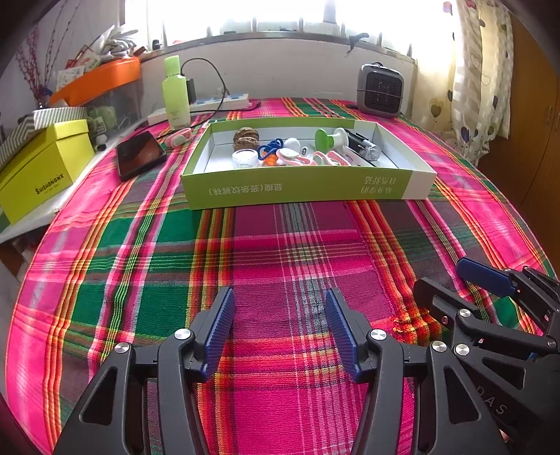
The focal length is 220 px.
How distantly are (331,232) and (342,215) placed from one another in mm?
24

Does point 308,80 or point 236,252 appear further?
point 308,80

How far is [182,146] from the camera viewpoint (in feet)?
0.931

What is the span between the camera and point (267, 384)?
92mm

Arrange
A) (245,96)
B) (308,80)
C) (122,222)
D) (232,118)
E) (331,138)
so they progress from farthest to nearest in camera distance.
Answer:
(308,80) > (245,96) > (232,118) > (331,138) > (122,222)

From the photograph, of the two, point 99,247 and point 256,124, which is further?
point 256,124

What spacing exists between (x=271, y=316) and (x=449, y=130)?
0.901 m

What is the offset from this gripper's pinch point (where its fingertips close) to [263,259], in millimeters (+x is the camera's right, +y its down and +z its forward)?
(-11, -20, 16)

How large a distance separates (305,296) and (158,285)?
0.100 m

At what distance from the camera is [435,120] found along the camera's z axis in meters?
0.545

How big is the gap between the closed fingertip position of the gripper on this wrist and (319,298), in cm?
2.5

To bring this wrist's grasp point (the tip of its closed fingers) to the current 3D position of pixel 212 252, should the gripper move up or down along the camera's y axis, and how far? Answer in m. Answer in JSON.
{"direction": "up", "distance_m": 0.024}

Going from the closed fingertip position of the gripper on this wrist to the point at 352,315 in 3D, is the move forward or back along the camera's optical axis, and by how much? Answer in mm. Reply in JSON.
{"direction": "back", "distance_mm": 43}

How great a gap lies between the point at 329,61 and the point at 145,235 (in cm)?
70.5

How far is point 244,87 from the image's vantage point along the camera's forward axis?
54.1 cm

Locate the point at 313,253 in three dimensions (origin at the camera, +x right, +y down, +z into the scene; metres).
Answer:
(0.023, 0.011, 0.150)

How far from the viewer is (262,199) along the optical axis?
17.7 cm

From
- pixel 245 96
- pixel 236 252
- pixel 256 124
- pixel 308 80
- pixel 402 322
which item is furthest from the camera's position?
pixel 308 80

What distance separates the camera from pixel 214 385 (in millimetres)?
90

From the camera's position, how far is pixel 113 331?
10.4cm

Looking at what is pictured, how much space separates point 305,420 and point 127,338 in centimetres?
11.7

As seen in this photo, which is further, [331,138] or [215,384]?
[331,138]

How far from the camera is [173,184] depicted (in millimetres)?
211

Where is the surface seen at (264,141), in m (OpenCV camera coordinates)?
(-0.022, -0.132, 0.275)

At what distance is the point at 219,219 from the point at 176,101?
315 millimetres

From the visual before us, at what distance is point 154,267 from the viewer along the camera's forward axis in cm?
14.1

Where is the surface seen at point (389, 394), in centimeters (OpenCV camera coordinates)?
(3.2, 4.6, 4.5)
